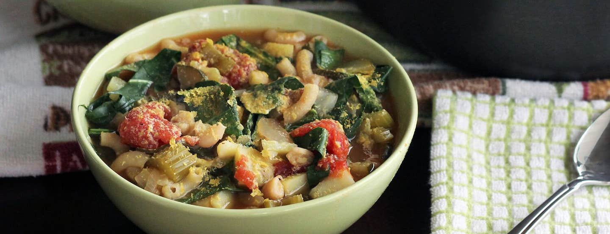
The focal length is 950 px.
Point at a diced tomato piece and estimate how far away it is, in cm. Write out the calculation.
Location: (148, 126)
Opposite edges: (118, 131), (179, 128)
Span in the image = sqrt((179 - 118)^2 + (131 - 128)^2) = 61 px
Physical span: about 2.7 cm
Distance = focal length * physical span / span in the image = 950 * 2.7 / 61 = 42.0 cm
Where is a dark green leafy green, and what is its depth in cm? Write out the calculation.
Location: (134, 87)
Opposite edges: (90, 121), (178, 51)
Span in the image = sqrt((178 - 90)^2 + (121 - 51)^2) = 112 px
Physical span: about 5.4 cm
Distance = focal length * physical span / span in the image = 950 * 5.4 / 112 = 45.8 cm
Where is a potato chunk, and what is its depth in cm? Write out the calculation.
Location: (332, 184)
Opposite edges: (309, 195), (350, 176)
Span in the image = sqrt((350 - 309)^2 + (195 - 176)^2) = 45 px
Physical span: about 1.9 cm
Distance = focal length * physical span / span in the image = 950 * 1.9 / 45 = 40.1 cm
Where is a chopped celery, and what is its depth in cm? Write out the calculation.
Location: (174, 160)
Opposite edges: (149, 162), (195, 160)
Span in the image = sqrt((195 - 149)^2 + (162 - 160)^2) = 46 px
Physical span: about 2.0 cm
Distance = focal length * physical span / span in the image = 950 * 2.0 / 46 = 41.3 cm
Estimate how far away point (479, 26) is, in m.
0.483
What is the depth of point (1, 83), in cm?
51.1
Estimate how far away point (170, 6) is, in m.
0.515
